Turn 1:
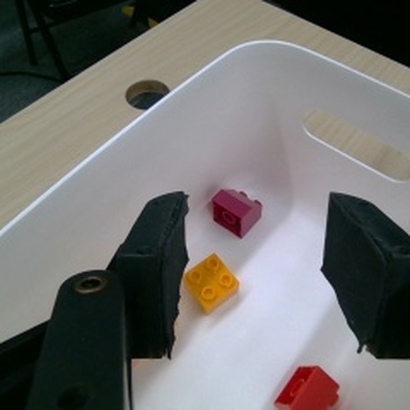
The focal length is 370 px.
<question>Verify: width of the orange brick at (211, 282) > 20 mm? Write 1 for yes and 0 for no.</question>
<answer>1</answer>
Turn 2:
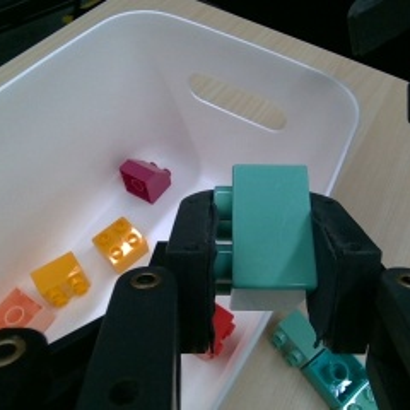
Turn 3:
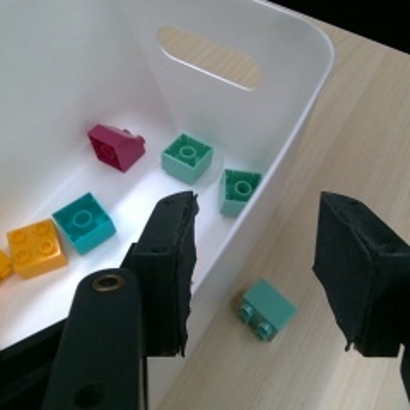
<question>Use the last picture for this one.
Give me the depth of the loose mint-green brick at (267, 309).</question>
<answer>236 mm.</answer>
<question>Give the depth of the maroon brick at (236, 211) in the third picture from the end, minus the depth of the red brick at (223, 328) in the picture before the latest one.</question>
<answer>41 mm.</answer>
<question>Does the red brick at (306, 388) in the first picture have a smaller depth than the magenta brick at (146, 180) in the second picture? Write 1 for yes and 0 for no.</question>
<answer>1</answer>
